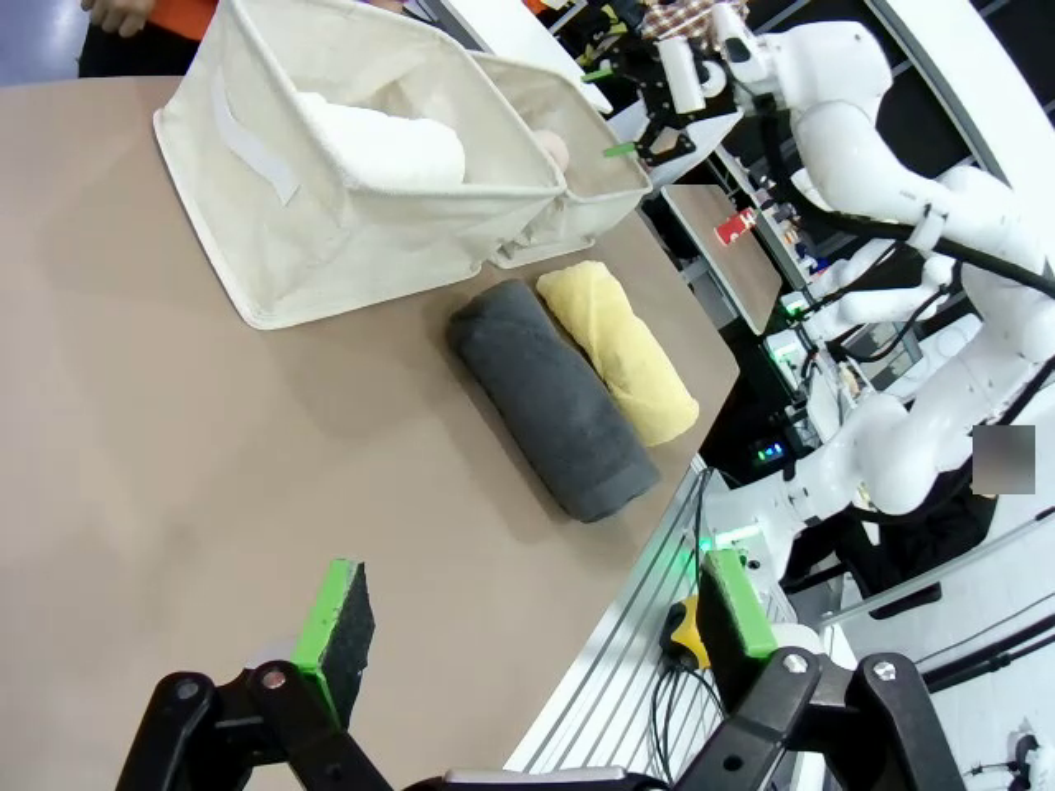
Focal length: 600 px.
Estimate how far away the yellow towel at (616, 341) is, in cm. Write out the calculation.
Actual span ≈ 21.4 cm
Edge pixels: (566, 269), (680, 433)
Span in the image = √((680 − 566)² + (433 − 269)²) = 200 px
Depth = focal length × actual span / span in the image = 600 × 21.4 / 200 = 64.2 cm
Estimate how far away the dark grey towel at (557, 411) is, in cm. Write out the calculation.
Actual span ≈ 20.5 cm
Edge pixels: (479, 295), (622, 506)
Span in the image = √((622 − 479)² + (506 − 295)²) = 255 px
Depth = focal length × actual span / span in the image = 600 × 20.5 / 255 = 48.2 cm
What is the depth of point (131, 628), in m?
0.230
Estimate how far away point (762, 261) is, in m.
2.532
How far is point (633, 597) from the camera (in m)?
0.780
